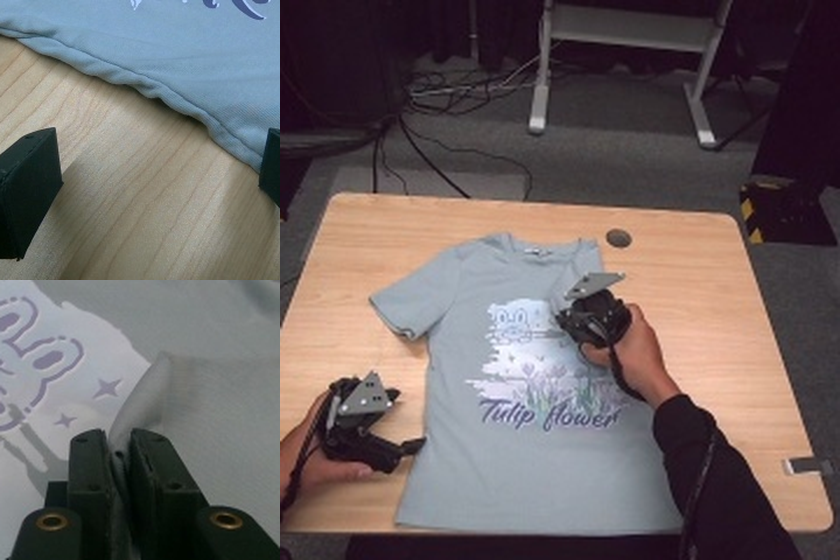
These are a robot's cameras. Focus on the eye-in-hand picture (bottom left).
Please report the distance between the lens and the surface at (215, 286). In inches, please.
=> 8.4in
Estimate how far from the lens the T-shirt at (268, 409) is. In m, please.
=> 0.174m
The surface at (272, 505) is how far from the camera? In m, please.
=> 0.148m
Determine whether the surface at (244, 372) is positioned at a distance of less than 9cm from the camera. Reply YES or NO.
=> NO
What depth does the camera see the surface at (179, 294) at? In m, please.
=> 0.205m
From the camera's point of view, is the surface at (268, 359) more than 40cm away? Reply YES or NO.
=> NO
